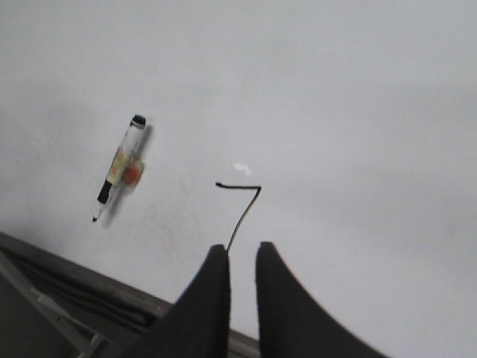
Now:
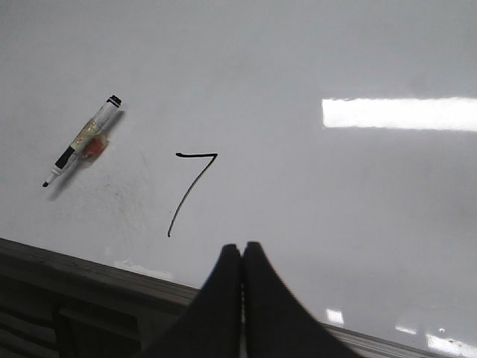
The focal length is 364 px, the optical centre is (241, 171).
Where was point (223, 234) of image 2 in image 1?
hidden
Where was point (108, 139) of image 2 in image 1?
[143, 161]
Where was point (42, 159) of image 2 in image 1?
[87, 181]
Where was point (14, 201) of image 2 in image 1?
[74, 227]
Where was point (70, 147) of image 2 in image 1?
[107, 181]
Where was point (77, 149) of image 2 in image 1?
[114, 182]
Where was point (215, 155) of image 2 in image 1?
[259, 188]
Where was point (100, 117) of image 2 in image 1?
[127, 145]
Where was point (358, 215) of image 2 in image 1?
[446, 282]
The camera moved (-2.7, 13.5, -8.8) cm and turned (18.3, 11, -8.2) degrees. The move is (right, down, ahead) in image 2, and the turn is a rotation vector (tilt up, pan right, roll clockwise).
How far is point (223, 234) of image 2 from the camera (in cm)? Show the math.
Match in image 1: hidden, so can't triangulate
Depth ≈ 36.6 cm
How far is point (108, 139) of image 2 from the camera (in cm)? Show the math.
Match in image 1: (143, 161)
Lens distortion: small
Corrected for the turn = (143, 161) rotated by (-18.3, -11, 8.2) degrees = (51, 263)
Disparity in y = 263 − 139 = 124 px
Pixels from centre = 263 − 171 = 92 px
Depth = (focal length × move down − pixels from centre × move ahead) / disparity = (364 × 13.5 − 92 × (-8.8)) / 124 = (4914 − (-809.6)) / 124 = 5723.6 / 124 = 46.2 cm
